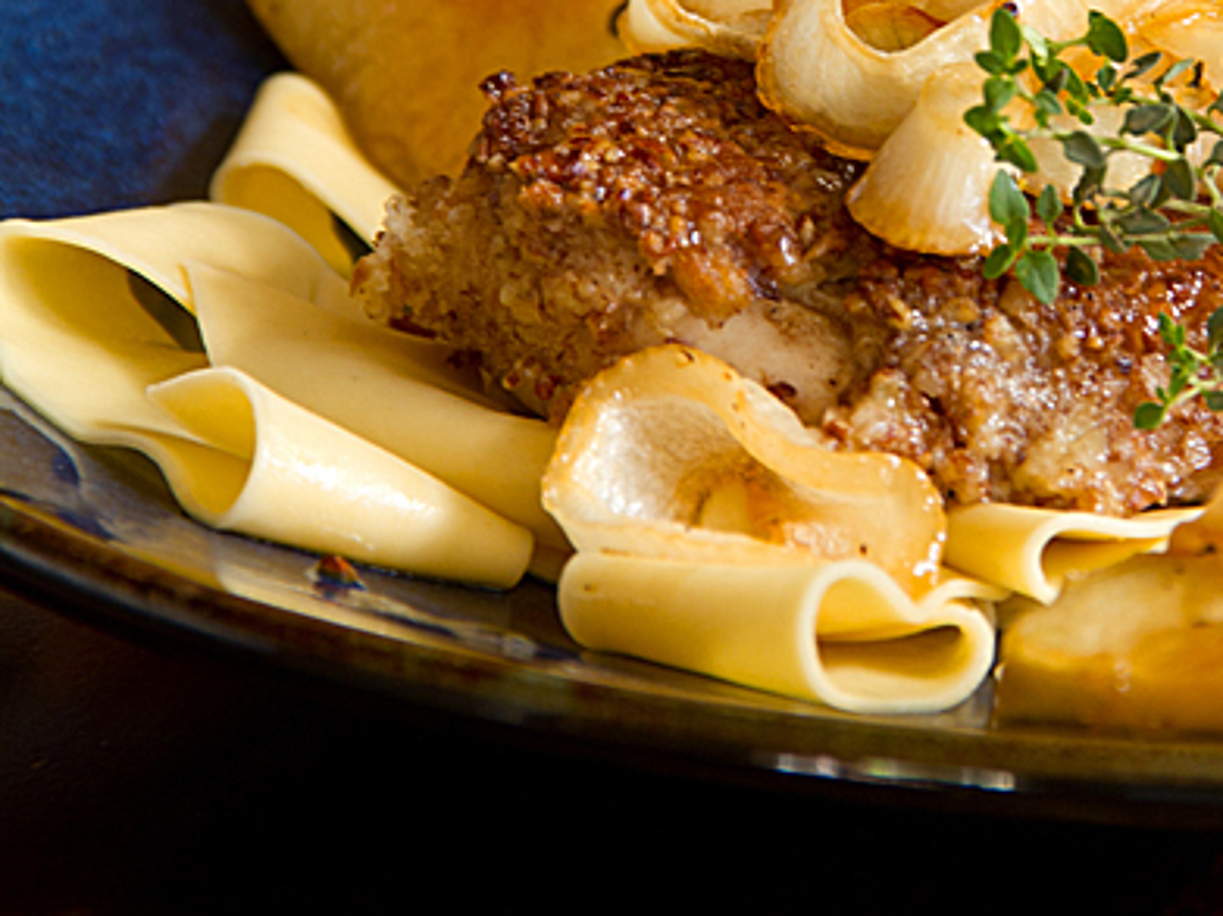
farther from camera: the spot at [464, 39] or the breaded chicken cutlet @ [799, 289]?
The spot at [464, 39].
How far back from the lens is the egg noodle pasta @ [783, 623]?
41.5 centimetres.
Tell me if the spot at [1021, 495] is nearer to the camera than 77 centimetres. Write 1 for yes and 0 for no.
1
